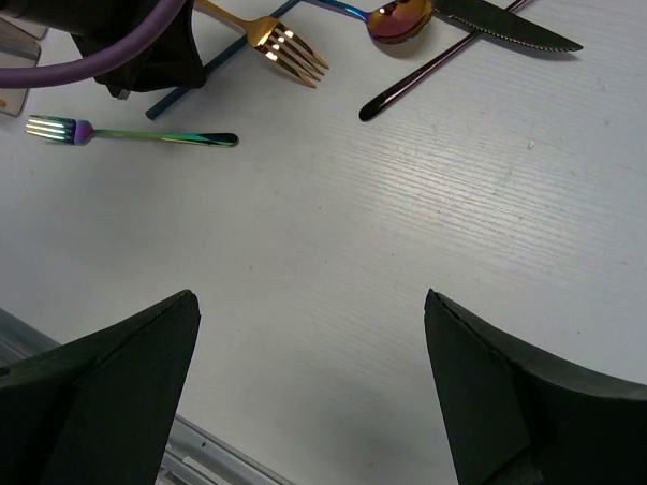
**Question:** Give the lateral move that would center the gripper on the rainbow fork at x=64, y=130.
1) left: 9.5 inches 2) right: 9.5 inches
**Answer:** 1

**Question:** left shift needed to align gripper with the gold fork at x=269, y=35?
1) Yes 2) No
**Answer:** 1

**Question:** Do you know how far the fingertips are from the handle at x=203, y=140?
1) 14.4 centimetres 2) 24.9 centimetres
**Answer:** 2

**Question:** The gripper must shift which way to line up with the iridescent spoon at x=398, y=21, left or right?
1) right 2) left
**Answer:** 1

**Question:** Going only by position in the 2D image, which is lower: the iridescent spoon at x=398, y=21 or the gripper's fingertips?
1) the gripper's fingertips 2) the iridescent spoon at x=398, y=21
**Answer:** 1

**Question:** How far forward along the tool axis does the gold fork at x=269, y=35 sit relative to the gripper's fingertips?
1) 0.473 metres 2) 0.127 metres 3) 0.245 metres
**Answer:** 3

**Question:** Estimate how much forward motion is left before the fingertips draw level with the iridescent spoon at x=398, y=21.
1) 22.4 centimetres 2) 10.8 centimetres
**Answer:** 1

